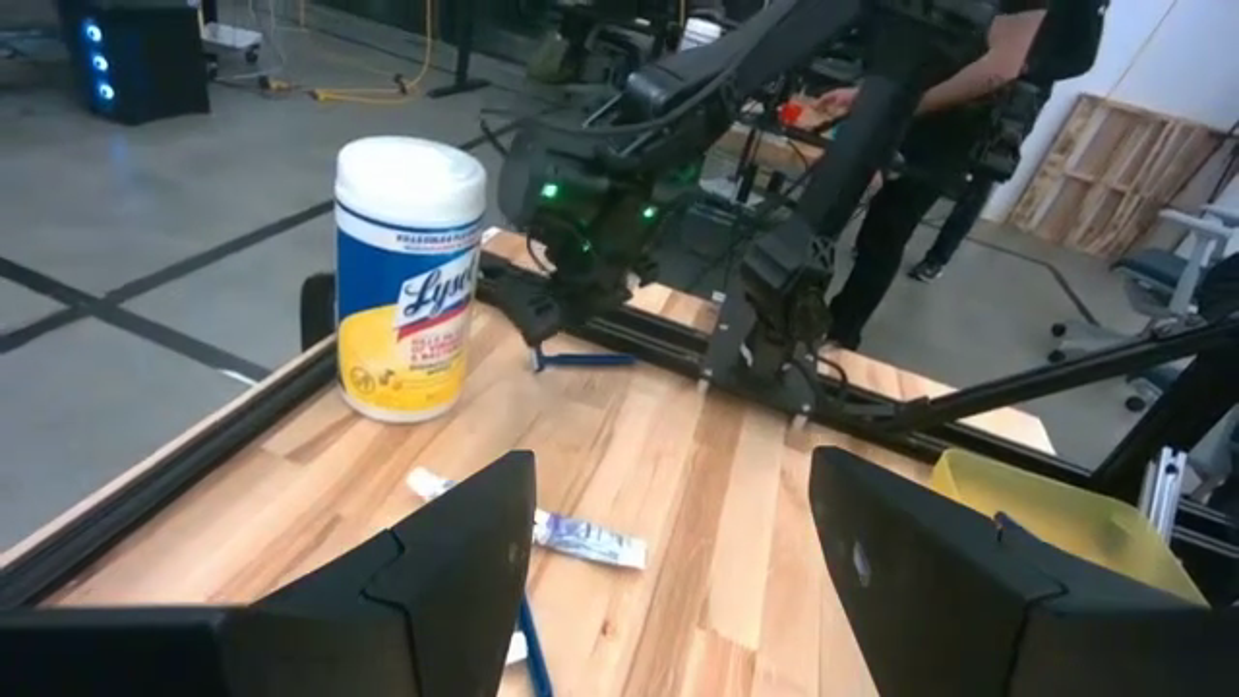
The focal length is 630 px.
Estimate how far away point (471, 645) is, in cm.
7.3
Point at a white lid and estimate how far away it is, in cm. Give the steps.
Location: (411, 181)
Endpoints: (337, 180), (484, 180)
Size in the image = 484 - 337 = 147 px
Real size ≈ 9.9 cm
Distance from the camera = focal length * real size / size in the image = 630 * 9.9 / 147 = 42.4 cm
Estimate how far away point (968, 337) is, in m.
2.981
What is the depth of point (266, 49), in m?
4.270
